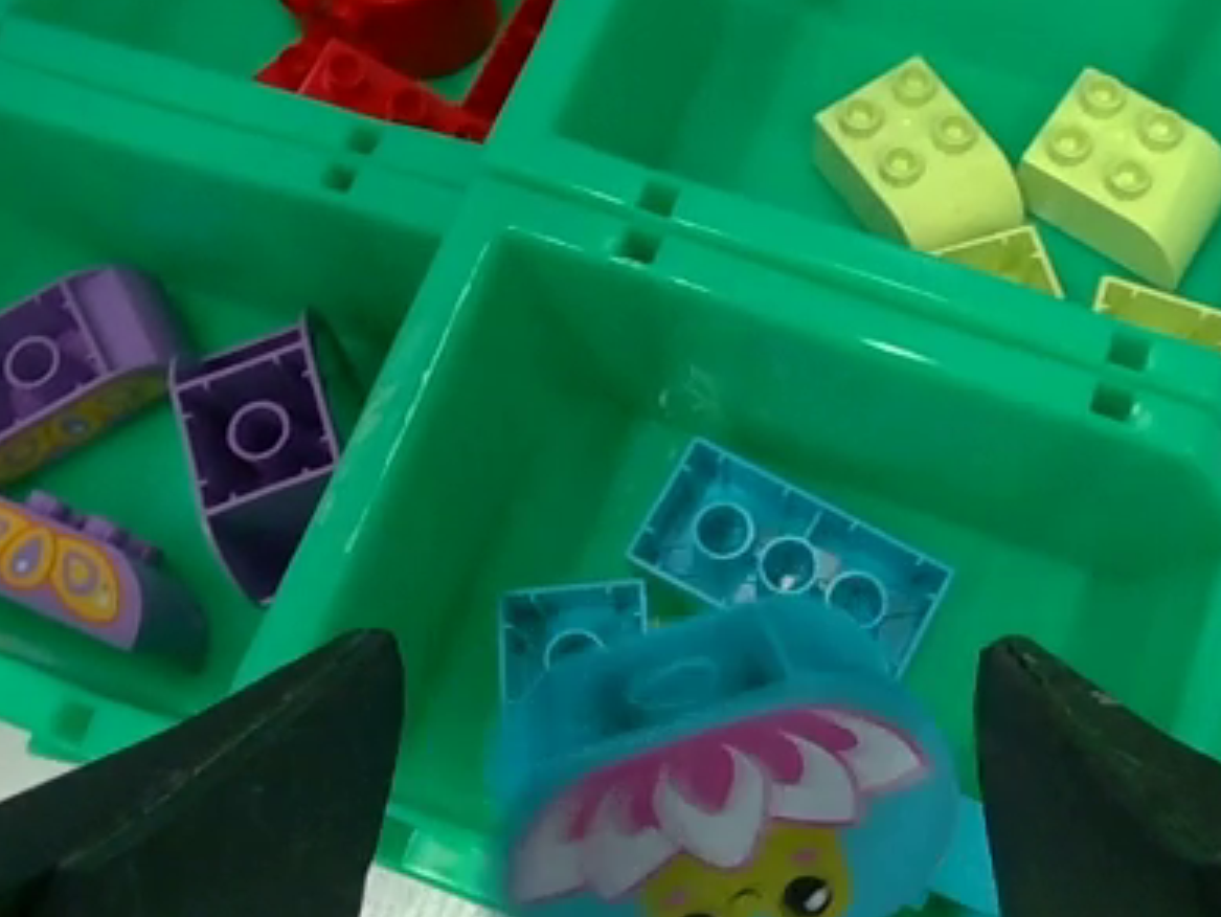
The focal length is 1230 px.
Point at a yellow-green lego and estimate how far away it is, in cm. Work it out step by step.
Pixel: (1122, 174)
Opposite edges: (1043, 129), (1209, 225)
Apparent size = √((1209 − 1043)² + (225 − 129)²) = 192 px
Actual size ≈ 4.6 cm
Distance = focal length × actual size ÷ apparent size = 1230 × 4.6 ÷ 192 = 29.5 cm
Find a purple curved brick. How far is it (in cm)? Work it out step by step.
Pixel: (76, 359)
Opposite edges: (19, 302), (91, 437)
Apparent size = √((91 − 19)² + (437 − 302)²) = 153 px
Actual size ≈ 3.6 cm
Distance = focal length × actual size ÷ apparent size = 1230 × 3.6 ÷ 153 = 28.9 cm
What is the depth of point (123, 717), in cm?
20.7
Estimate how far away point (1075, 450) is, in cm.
22.3
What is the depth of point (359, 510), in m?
0.209
